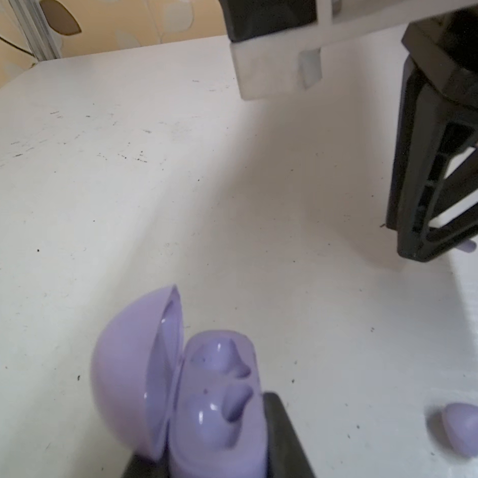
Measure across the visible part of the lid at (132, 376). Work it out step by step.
True size ≈ 3.3 cm
Opposite edges: (122, 441), (147, 294)
Size in the image = √((147 - 122)² + (441 - 294)²) = 149 px
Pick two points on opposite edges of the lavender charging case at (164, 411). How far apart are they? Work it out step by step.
True size ≈ 3.5 cm
Opposite edges: (104, 421), (261, 397)
Size in the image = √((261 - 104)² + (421 - 397)²) = 159 px
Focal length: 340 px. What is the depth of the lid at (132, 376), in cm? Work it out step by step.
Distance from the camera = focal length · true size / size in the image = 340 · 3.3 / 149 = 7.5 cm
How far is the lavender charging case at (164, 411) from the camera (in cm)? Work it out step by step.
Distance from the camera = focal length · true size / size in the image = 340 · 3.5 / 159 = 7.5 cm
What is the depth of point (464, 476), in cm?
12.3
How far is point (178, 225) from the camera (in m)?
0.25
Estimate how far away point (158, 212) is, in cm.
26.4
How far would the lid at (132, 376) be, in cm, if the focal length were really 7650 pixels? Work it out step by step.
Distance from the camera = focal length · true size / size in the image = 7650 · 3.3 / 149 = 169.4 cm
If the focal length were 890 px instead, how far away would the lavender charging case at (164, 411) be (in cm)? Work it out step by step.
Distance from the camera = focal length · true size / size in the image = 890 · 3.5 / 159 = 19.6 cm
